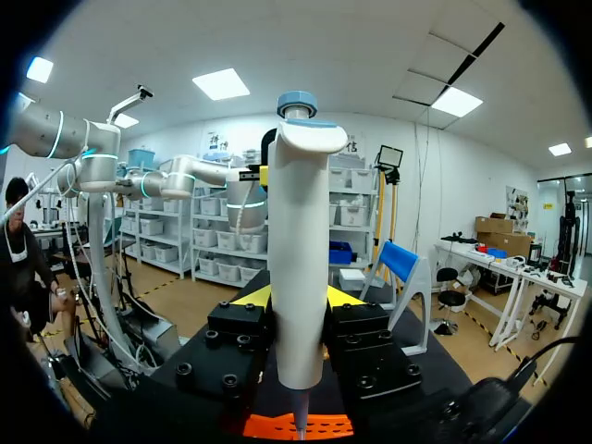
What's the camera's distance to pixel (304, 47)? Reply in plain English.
In this image, the depth of pixel (304, 47) is roughly 1.336 m.
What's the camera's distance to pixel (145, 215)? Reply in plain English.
In this image, the depth of pixel (145, 215) is roughly 2.857 m.
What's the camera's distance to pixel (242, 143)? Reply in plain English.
In this image, the depth of pixel (242, 143) is roughly 2.819 m.
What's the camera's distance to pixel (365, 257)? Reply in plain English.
In this image, the depth of pixel (365, 257) is roughly 2.378 m.
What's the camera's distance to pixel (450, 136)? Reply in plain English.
In this image, the depth of pixel (450, 136) is roughly 2.402 m.
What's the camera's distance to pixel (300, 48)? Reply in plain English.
In this image, the depth of pixel (300, 48) is roughly 1.354 m.
